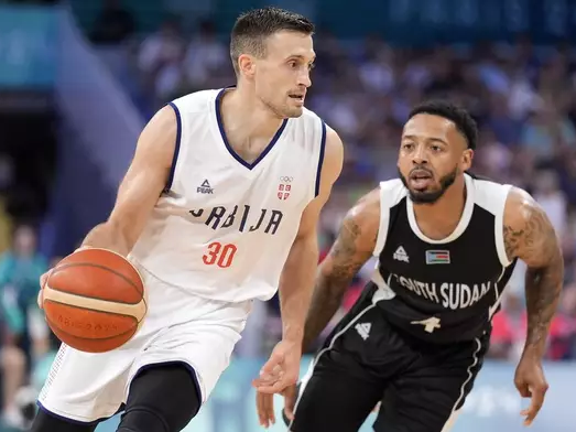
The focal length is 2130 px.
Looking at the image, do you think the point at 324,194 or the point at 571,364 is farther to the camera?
the point at 571,364

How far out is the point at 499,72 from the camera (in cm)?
2824

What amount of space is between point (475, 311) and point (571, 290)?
9.92 metres

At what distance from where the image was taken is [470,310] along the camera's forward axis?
32.1ft

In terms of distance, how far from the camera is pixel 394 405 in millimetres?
9829

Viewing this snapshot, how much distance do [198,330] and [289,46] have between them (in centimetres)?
115

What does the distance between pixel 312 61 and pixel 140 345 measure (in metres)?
1.30

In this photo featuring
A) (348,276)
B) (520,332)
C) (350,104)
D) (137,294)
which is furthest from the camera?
(350,104)

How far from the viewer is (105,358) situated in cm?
828

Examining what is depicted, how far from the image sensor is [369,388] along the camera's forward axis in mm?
9935

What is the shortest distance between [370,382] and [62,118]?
1708cm

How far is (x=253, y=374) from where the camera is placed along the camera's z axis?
52.0 ft

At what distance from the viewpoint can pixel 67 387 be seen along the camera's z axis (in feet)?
27.2

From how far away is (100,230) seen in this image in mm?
7855

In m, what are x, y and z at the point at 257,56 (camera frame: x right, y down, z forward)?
(-0.12, -0.62, 8.28)

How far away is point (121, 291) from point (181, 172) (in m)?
0.84

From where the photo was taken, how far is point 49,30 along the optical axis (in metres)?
25.8

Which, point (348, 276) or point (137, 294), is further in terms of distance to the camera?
point (348, 276)

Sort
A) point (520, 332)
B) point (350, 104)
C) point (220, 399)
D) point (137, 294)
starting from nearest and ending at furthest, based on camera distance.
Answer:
1. point (137, 294)
2. point (220, 399)
3. point (520, 332)
4. point (350, 104)

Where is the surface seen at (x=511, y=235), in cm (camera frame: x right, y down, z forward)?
(101, 9, 955)

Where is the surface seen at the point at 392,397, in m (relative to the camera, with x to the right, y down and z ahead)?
(0.49, 0.84, 9.90)

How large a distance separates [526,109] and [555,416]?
37.7 ft

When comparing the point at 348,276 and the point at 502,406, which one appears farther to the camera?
the point at 502,406
